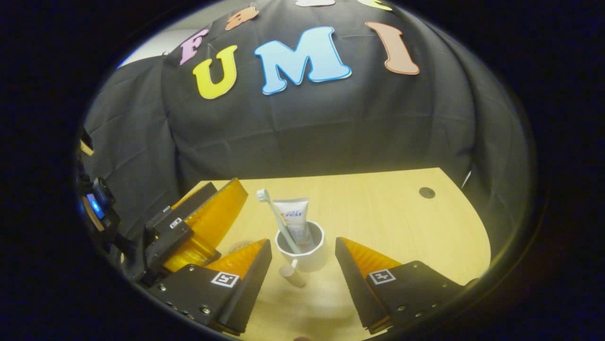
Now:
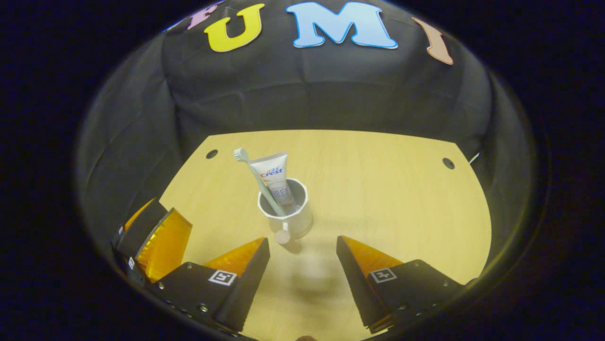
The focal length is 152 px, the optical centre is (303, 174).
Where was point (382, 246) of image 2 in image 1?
hidden
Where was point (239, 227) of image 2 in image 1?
hidden
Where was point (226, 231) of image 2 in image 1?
hidden
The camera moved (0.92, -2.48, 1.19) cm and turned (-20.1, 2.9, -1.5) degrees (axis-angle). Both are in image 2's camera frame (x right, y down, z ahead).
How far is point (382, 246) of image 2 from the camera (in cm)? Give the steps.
Match in image 1: hidden, so can't triangulate
Estimated depth ≈ 23.4 cm
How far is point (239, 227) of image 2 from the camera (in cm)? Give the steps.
Match in image 1: hidden, so can't triangulate
Estimated depth ≈ 30.4 cm
